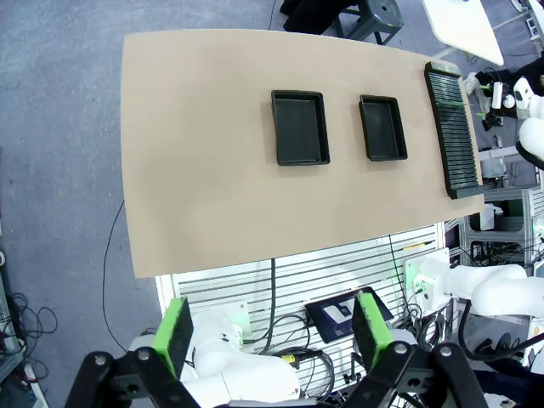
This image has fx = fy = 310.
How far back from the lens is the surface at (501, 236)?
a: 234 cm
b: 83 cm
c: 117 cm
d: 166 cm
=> d
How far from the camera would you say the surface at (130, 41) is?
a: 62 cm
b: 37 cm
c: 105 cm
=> a
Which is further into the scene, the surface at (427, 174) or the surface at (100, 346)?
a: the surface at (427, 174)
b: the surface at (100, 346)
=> b
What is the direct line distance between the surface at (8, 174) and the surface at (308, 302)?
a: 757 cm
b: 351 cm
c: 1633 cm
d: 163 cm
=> d
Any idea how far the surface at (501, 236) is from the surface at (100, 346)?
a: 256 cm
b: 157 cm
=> a
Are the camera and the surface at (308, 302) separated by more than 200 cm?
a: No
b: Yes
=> a
